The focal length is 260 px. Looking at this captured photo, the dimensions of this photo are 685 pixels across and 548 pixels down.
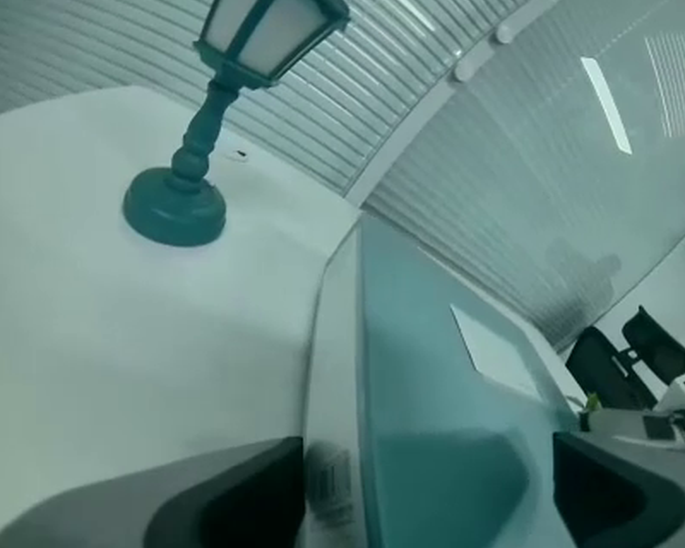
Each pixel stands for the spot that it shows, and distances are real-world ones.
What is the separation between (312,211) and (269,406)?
0.836ft

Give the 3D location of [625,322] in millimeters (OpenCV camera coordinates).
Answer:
(980, 150, 545)

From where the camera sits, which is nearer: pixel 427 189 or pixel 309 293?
pixel 309 293

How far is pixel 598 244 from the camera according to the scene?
1.657 feet

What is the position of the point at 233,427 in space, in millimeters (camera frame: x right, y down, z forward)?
(-51, 64, 104)

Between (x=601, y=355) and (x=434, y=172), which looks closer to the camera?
(x=434, y=172)

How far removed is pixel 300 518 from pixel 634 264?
1.112m

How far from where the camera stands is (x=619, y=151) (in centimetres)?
35.7

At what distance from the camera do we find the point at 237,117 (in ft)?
1.282

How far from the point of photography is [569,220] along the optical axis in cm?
47.5

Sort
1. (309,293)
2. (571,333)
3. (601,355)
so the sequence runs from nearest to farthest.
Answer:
(309,293)
(601,355)
(571,333)

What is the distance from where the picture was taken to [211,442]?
94 mm

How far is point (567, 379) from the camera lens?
480 mm

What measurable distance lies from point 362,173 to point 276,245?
0.860 feet

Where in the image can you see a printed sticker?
(327, 499)

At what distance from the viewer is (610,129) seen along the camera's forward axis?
335 mm

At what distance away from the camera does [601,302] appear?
2.059 feet

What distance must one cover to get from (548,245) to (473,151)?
34.1 cm
